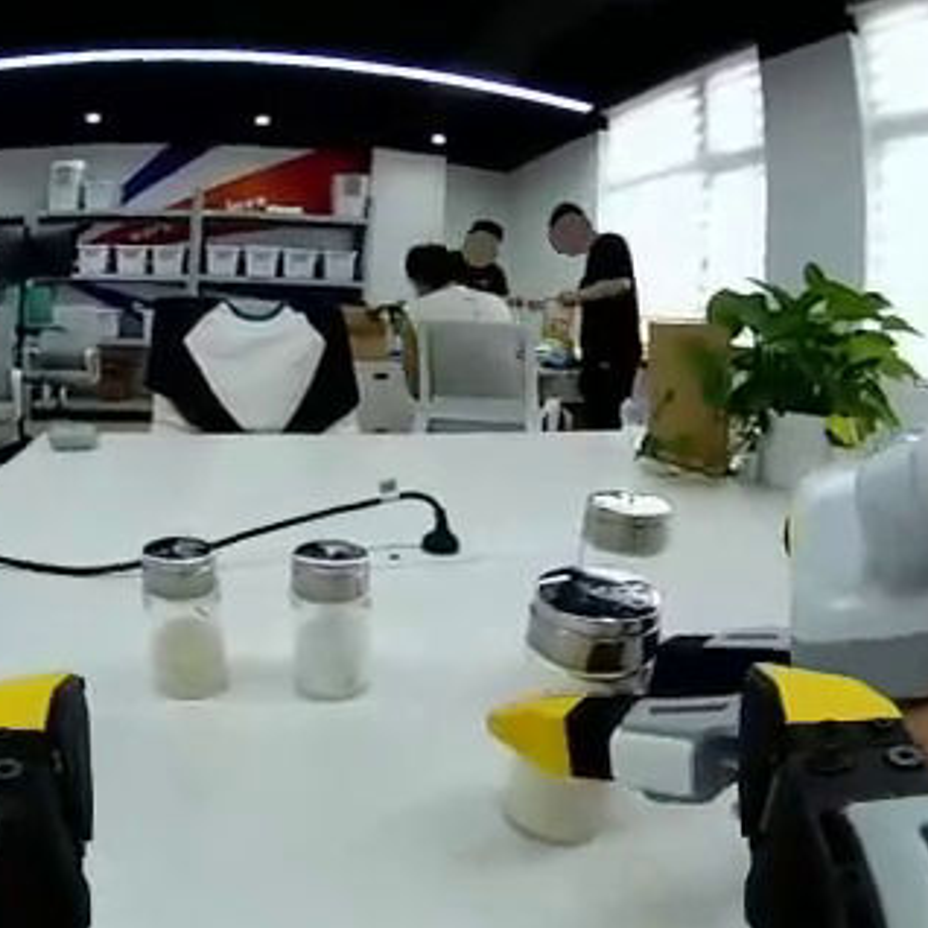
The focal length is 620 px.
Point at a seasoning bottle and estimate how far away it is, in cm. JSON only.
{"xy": [331, 605], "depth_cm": 31.8}
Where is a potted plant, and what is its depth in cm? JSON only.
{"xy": [812, 366], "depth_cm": 75.2}
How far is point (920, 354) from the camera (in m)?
1.831
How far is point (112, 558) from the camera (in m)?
0.484
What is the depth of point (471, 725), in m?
0.311
